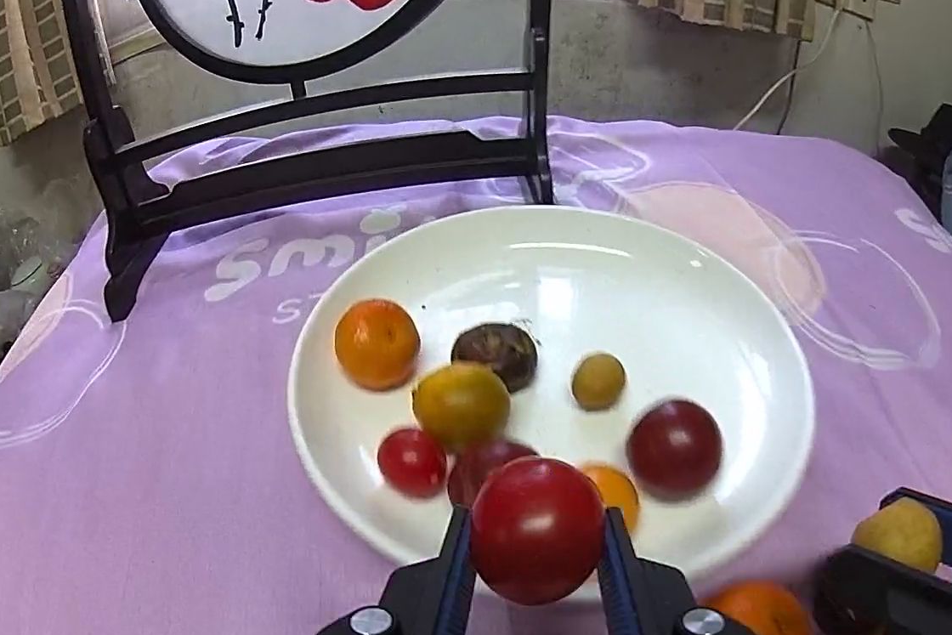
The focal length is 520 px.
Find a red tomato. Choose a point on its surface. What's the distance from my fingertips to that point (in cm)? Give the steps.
Where the fingertips would meet: pixel (533, 531), depth ~ 13.1 cm
Red tomato: pixel (539, 530), depth ~ 10.3 cm
Forward = object depth - fingertip depth = 10.3 - 13.1 = -2.8 cm
Right of the fingertips ~ 0.1 cm
Down from the fingertips ~ -0.8 cm
Total distance = sqrt(forward**2 + right**2 + down**2) = sqrt((-2.8)**2 + 0.1**2 + (-0.8)**2) = 2.9 cm
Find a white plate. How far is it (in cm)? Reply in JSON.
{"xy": [747, 347], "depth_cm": 27.4}
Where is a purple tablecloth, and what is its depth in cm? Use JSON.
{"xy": [118, 517], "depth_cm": 20.1}
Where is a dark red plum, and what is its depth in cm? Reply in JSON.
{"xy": [675, 446], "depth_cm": 20.1}
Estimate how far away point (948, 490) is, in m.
0.225
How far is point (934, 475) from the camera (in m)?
0.232
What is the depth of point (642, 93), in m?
0.914
